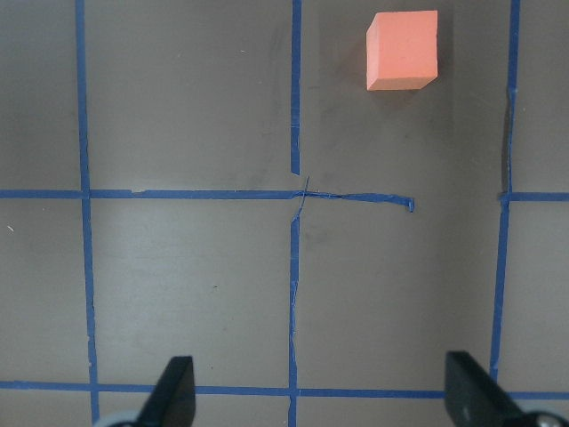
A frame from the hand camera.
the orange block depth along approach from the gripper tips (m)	0.254
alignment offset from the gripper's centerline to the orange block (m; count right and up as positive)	[0.094, 0.201]
